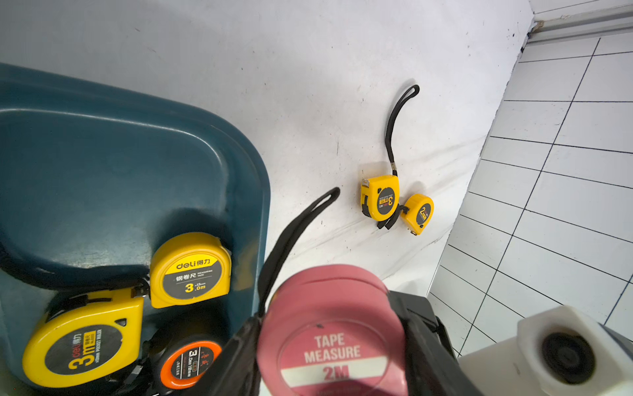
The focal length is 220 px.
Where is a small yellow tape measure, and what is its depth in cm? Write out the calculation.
Location: (190, 267)
Edge pixels: (185, 233), (193, 303)
Apparent span = √((193 - 185)² + (303 - 233)²) = 70 px
True span ≈ 5.4 cm
Distance from the camera = focal length · true span / apparent span = 220 · 5.4 / 70 = 17.0 cm
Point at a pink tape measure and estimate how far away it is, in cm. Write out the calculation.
Location: (330, 348)
Edge pixels: (261, 330), (403, 330)
Apparent span = 403 - 261 = 142 px
True span ≈ 5.1 cm
Distance from the camera = focal length · true span / apparent span = 220 · 5.1 / 142 = 7.9 cm
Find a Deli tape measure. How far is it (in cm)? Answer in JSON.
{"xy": [381, 207], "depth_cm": 29.1}
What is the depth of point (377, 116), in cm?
27.4
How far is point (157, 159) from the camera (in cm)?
15.9
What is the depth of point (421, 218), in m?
0.365
